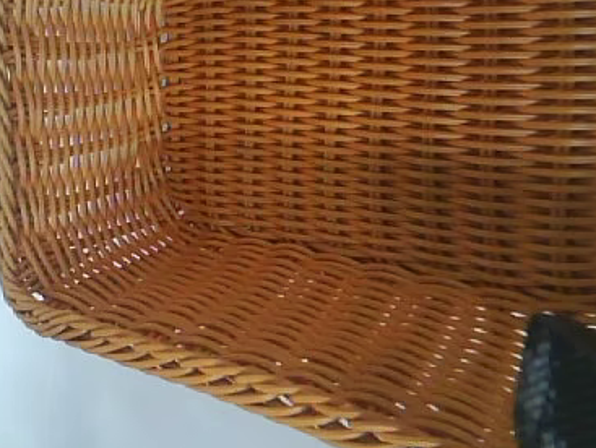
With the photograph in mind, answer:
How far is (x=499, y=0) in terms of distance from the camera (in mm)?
285

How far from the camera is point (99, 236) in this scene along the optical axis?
0.377 m

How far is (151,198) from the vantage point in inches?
15.51

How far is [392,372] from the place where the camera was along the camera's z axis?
269 millimetres

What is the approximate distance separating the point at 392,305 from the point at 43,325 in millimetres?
143

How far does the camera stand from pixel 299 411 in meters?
0.266

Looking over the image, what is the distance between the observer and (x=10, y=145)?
1.107 ft

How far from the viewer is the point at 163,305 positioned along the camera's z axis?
33.0cm

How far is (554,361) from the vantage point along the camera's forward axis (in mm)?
115

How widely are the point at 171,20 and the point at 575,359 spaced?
29.9cm

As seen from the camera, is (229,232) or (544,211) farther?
(229,232)

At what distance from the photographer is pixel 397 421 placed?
25.0 cm

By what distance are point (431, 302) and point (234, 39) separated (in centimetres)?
14.1

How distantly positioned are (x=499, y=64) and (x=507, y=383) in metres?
0.107

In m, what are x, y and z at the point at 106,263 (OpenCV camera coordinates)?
(-0.086, 0.018, 0.370)

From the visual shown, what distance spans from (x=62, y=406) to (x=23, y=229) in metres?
0.165

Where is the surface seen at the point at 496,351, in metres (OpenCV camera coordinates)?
(0.062, 0.040, 0.273)

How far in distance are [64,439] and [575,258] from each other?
0.320 m

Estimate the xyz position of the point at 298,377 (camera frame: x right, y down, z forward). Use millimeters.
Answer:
(0, 49, 273)
